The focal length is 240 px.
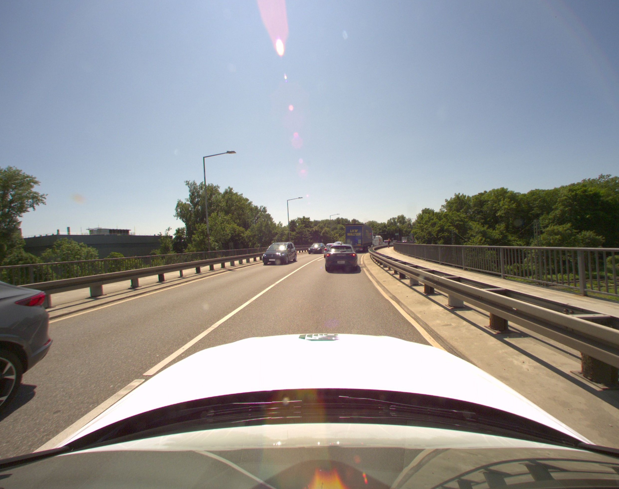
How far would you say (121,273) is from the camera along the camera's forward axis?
779 cm

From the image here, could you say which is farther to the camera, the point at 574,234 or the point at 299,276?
the point at 574,234

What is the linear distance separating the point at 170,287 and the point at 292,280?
15.1 feet

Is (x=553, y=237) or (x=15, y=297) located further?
(x=553, y=237)

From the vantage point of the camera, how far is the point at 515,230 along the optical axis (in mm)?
72821

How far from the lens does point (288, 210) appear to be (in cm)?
3969

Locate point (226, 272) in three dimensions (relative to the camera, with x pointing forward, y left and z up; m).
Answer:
(13.62, 4.68, -1.56)

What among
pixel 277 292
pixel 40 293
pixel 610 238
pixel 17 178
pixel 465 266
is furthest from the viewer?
pixel 17 178

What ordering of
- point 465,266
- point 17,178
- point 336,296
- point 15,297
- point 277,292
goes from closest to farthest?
point 15,297 → point 336,296 → point 277,292 → point 465,266 → point 17,178

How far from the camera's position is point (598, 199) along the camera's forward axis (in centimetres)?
6071

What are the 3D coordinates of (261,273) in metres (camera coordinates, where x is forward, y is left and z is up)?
(12.62, 2.52, -1.50)

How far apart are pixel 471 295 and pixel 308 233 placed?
194 feet

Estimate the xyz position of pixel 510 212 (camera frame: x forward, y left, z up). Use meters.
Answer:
(71.47, -60.87, 9.54)

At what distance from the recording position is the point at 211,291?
8.15 m

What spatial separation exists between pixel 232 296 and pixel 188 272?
25.0 feet

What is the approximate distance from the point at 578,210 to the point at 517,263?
8234 cm

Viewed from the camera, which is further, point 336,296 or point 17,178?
point 17,178

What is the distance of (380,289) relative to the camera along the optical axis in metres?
7.51

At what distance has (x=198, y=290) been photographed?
27.5ft

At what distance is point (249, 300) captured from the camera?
677 cm

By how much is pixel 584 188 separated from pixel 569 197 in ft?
12.7

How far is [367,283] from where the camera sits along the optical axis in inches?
344

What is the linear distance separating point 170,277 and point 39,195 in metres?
98.6
